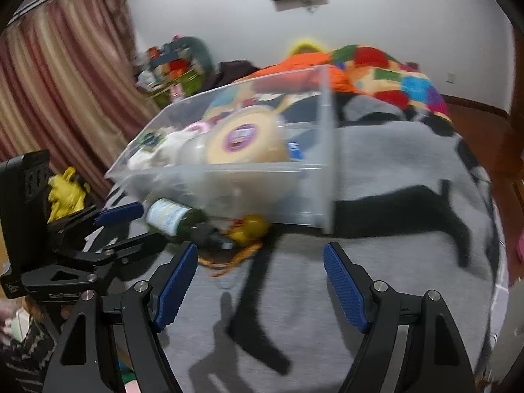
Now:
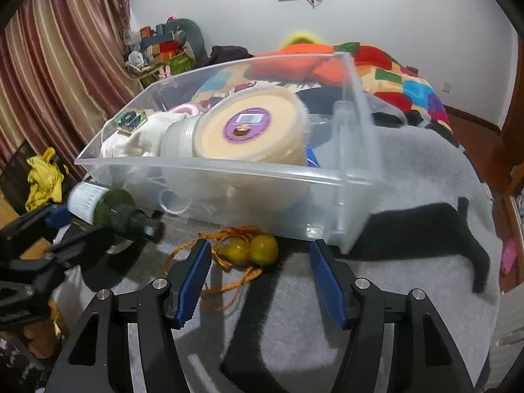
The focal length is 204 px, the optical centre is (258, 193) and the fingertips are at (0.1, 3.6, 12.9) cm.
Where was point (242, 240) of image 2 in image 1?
[245, 227]
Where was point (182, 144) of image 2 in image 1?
[195, 155]
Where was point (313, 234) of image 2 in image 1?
[303, 219]
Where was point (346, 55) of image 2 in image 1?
[323, 67]
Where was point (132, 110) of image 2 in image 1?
[152, 130]
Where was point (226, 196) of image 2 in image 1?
[233, 195]
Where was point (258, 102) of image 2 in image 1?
[249, 119]
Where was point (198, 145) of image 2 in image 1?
[206, 156]
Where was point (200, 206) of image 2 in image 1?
[214, 204]
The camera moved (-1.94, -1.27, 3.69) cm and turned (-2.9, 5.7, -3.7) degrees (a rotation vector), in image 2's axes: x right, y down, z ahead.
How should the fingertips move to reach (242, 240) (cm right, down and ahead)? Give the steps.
In image 1: (245, 227)
Lens distortion: small
Without the rotation = (245, 227) rotated by (2.9, -5.7, 3.7) degrees = (223, 215)
Parallax in y = 215 − 240 = -25 px
Pixels from centre = 215 − 193 = 22 px
Depth = (focal length × move down − pixels from centre × move ahead) ÷ parallax = (204 × (-1.27) − 22 × 3.69) ÷ (-25) = (-259.08 − 81.18) ÷ (-25) = -340.26 ÷ (-25) = 13.6 cm
Right of the camera = (x − centre x) × depth ÷ focal length = (242 − 258) × 13.6 ÷ 204 = -1.1 cm
Down from the camera = (y − centre y) × depth ÷ focal length = (240 − 193) × 13.6 ÷ 204 = 3.1 cm
From the fingertips = (right, down, depth) − fingertips = (-1.1, 3.1, 13.6) − (0.1, 3.6, 12.9) = (-1.2, -0.5, 0.7) cm
Between the fingers? maybe
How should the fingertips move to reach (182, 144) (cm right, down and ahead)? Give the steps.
In image 1: (195, 155)
Lens distortion: small
Without the rotation = (195, 155) rotated by (2.9, -5.7, 3.7) degrees = (174, 138)
Parallax in x = 174 − 182 = -8 px, too small to triangulate
Estimated depth ≈ 12.3 cm
Right of the camera ≈ -4.9 cm
Down from the camera ≈ -3.2 cm
From the fingertips = (right, down, depth) − fingertips = (-4.9, -3.2, 12.3) − (0.1, 3.6, 12.9) = (-5.0, -6.8, -0.6) cm
Between the fingers? no
